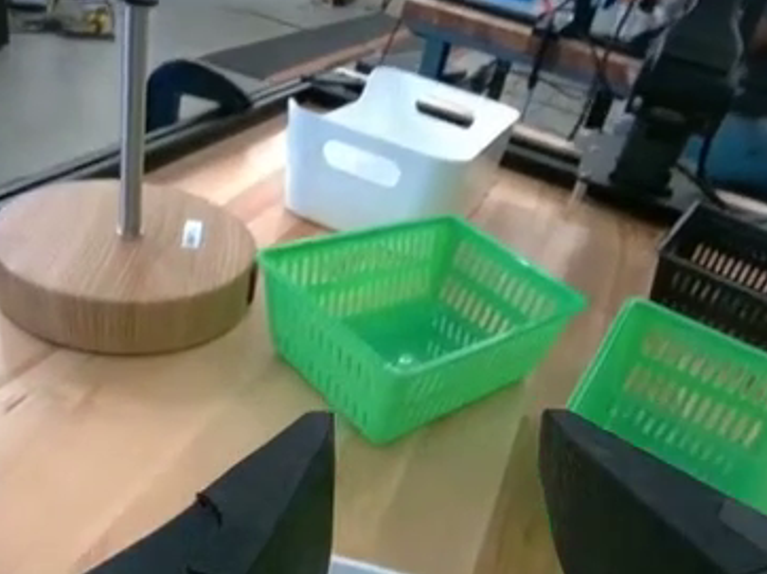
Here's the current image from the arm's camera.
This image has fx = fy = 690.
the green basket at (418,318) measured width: 17 centimeters
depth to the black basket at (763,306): 46 centimeters
